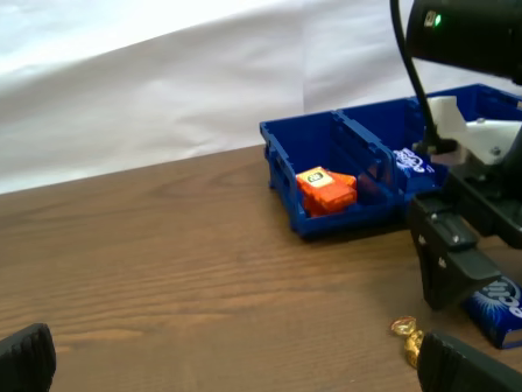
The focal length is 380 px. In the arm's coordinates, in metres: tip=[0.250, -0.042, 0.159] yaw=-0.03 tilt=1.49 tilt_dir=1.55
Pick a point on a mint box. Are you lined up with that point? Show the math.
Mint box: pixel (507, 312)
Spot straight below the gripper: below the image
Error right in the image ≈ 0.172 m
Error up in the image ≈ 0.138 m
Image right, in the arm's axes = (cos(yaw), sin(yaw)) = (cos(-0.03), sin(-0.03)) = (1.000, -0.030)
Image up, in the arm's axes = (-sin(yaw), cos(yaw)) = (0.030, 1.000)
Move = error right * image right + error up * image up = 0.172 * (1.000, -0.030) + 0.138 * (0.030, 1.000) = (0.176, 0.133) m
New position = tip + move = (0.250, -0.042) + (0.176, 0.133) = (0.426, 0.091) m
Distance to move = sqrt(0.176^2 + 0.133^2) = 0.221 m
Lined up (within 0.02 m)? 0.221 >= 0.02, so no
